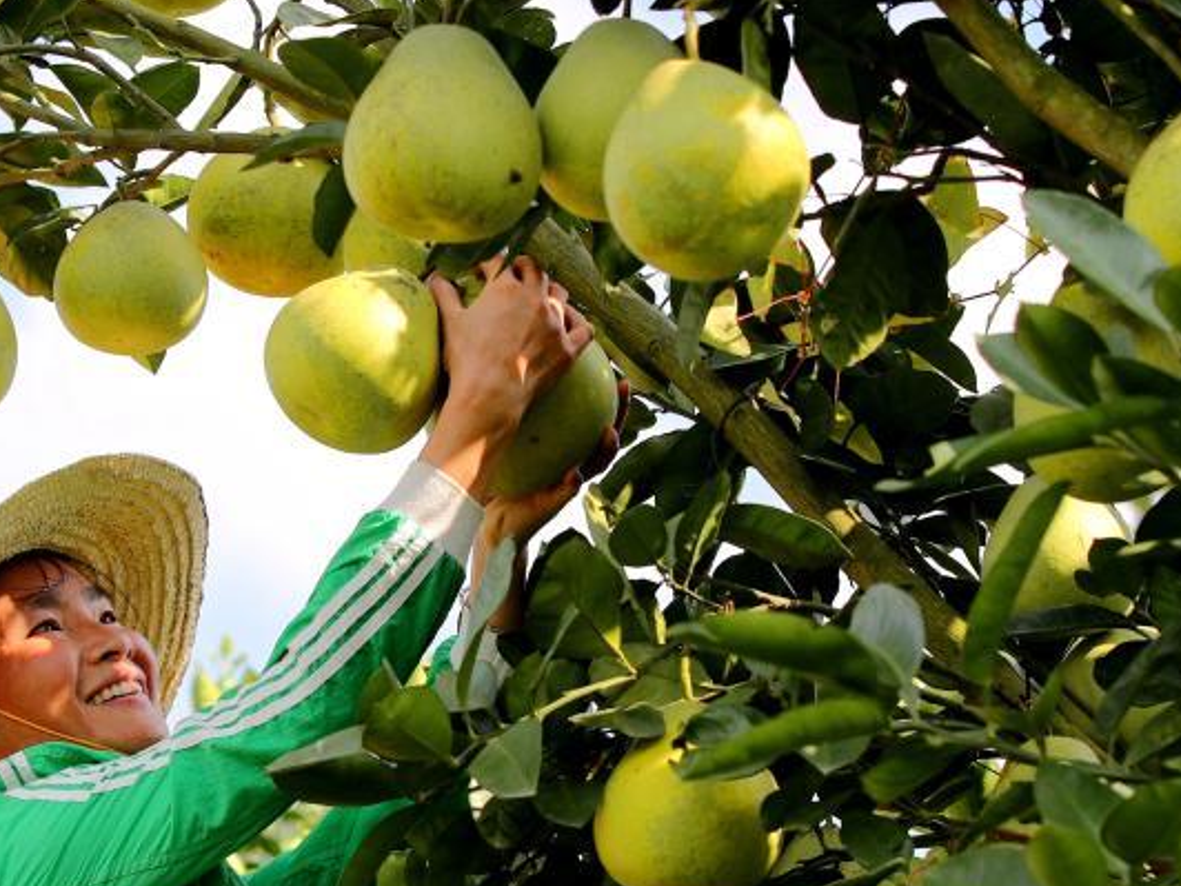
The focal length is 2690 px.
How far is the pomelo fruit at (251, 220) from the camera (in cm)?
239.8
